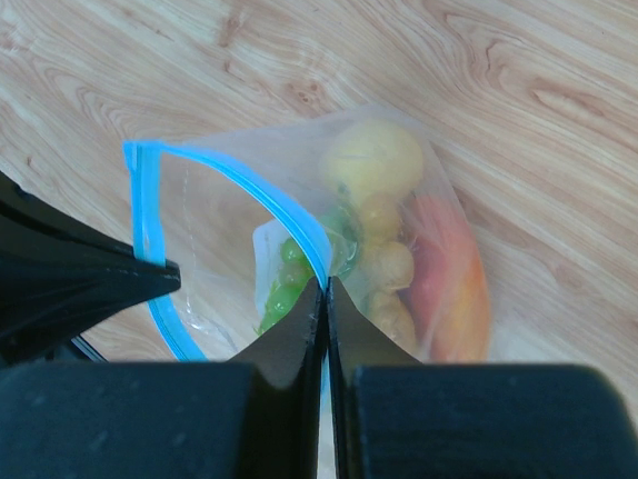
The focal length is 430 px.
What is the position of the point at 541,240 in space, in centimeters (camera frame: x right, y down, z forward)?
(14.7, 0.1, 28.0)

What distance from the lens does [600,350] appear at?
26.7 cm

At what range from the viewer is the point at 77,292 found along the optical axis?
0.187m

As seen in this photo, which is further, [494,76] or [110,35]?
[110,35]

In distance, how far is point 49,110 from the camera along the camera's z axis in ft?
1.285

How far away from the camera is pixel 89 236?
188 millimetres

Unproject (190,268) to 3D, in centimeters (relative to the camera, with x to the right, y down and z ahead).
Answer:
(-10.2, 2.3, 34.5)

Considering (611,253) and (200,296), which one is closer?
(611,253)

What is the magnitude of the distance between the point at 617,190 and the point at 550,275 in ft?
0.225

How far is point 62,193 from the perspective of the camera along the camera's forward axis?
38.2cm

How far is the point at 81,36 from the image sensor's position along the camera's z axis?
0.388 m

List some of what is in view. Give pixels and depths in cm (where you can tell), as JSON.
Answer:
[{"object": "round yellow fruit", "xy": [370, 159], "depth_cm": 28.7}, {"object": "red-orange fruit", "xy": [451, 283], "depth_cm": 27.8}, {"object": "strip", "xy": [295, 218]}]

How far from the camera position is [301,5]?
334mm

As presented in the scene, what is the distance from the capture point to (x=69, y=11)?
39.3 centimetres

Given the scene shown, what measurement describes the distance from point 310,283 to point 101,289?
0.361 ft

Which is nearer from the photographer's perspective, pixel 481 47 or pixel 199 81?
pixel 481 47

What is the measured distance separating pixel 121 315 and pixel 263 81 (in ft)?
0.733

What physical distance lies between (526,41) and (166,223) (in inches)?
11.89
